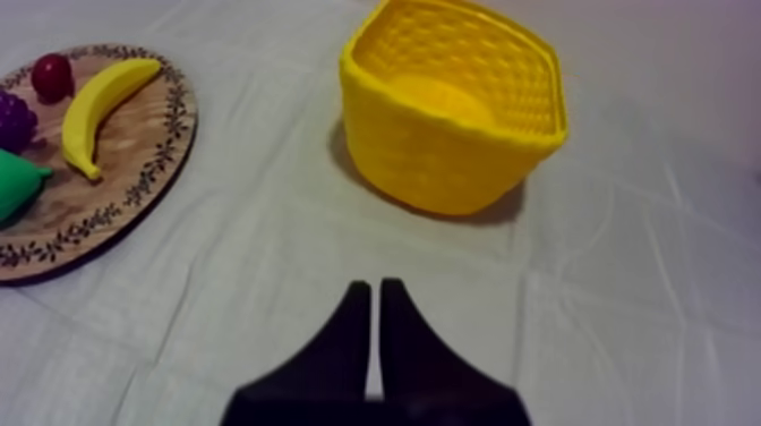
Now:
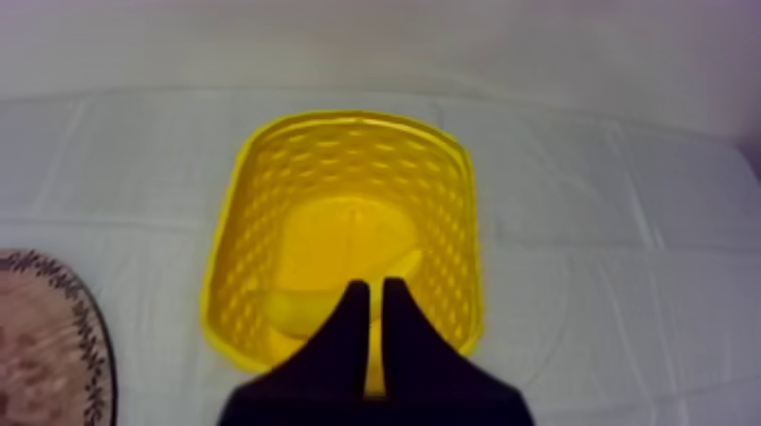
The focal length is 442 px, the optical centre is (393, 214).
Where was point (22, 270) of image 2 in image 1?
[124, 58]
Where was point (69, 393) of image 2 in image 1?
[134, 151]
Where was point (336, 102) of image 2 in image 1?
hidden
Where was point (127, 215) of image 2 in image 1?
[243, 48]
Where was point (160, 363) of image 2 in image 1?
[243, 146]
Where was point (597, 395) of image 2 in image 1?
[637, 294]
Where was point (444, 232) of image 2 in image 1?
[526, 112]
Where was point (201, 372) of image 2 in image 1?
[283, 161]
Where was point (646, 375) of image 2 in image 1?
[678, 297]
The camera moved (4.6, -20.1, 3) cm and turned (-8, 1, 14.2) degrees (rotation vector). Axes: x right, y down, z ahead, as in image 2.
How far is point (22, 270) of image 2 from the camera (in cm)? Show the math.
Match in image 1: (124, 58)
Lens distortion: too large to triangulate
Depth by eye ≈ 33.3 cm
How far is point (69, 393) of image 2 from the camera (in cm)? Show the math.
Match in image 1: (134, 151)
Lens distortion: too large to triangulate
Depth by eye ≈ 28.6 cm
